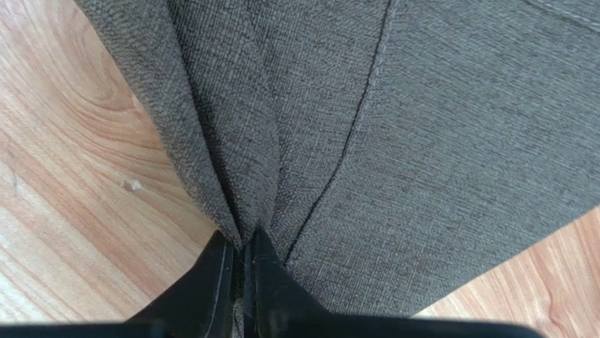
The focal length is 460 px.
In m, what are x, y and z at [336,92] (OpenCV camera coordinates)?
(0.011, -0.024, 0.151)

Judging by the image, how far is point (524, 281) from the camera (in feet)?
0.728

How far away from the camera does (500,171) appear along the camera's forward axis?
18.4 centimetres

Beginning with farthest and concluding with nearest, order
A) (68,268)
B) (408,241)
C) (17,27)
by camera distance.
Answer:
1. (408,241)
2. (68,268)
3. (17,27)

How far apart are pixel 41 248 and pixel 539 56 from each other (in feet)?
0.598

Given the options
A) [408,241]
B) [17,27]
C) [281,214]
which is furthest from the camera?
[408,241]

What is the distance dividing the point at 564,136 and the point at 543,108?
1.6 cm

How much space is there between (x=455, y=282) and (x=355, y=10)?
4.36 inches

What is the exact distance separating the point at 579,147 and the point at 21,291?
210 millimetres

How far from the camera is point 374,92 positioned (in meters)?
0.156

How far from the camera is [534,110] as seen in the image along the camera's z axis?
0.183 meters

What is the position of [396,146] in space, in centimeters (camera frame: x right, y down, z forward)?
(3.3, -0.8, 16.5)

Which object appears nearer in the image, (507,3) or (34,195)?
(34,195)

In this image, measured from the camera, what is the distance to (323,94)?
0.490ft

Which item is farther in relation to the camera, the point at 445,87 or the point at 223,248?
the point at 445,87

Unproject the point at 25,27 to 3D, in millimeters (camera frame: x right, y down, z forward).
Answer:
(-69, -36, 107)

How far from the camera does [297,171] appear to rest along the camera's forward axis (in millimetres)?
152

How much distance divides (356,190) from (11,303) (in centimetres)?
11.8

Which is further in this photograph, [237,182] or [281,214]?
[281,214]

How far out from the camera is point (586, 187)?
0.201 m

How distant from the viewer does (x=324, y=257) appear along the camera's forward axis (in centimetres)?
16.3

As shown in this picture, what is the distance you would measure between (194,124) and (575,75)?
0.147m

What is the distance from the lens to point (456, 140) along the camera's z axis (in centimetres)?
17.4
